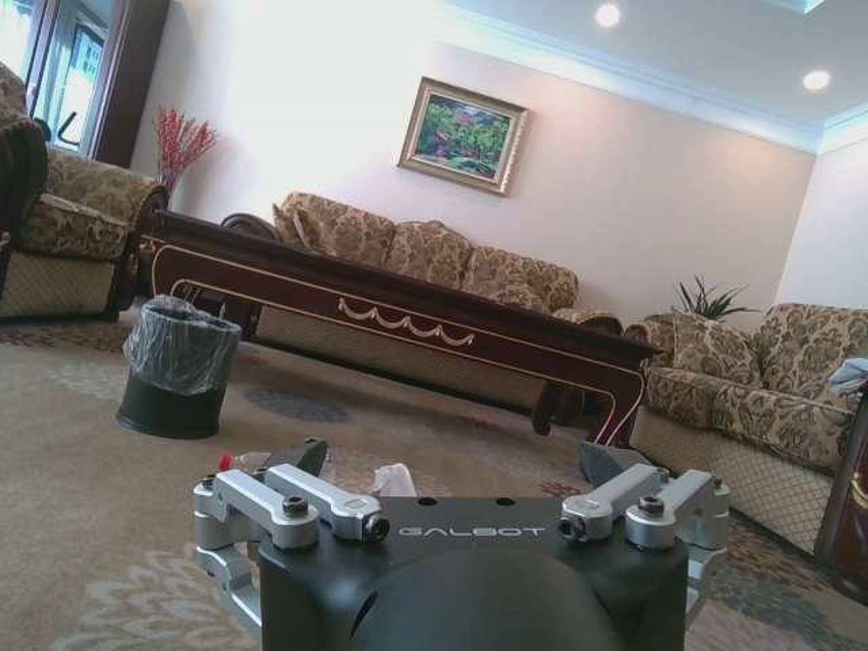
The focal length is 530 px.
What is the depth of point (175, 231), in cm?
156.8
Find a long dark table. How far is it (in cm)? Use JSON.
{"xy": [408, 290], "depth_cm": 170.2}
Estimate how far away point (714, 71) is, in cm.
355.8
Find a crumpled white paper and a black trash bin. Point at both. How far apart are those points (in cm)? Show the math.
Crumpled white paper: at (395, 480), depth ~ 113.8 cm
Black trash bin: at (178, 368), depth ~ 114.6 cm
Offset across the image ~ 52.8 cm
Depth offset = 114.6 - 113.8 = 0.8 cm
Distance = sqrt(offset across the image**2 + depth offset**2) = sqrt(52.8**2 + 0.8**2) = 52.8 cm
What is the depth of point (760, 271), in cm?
388.3
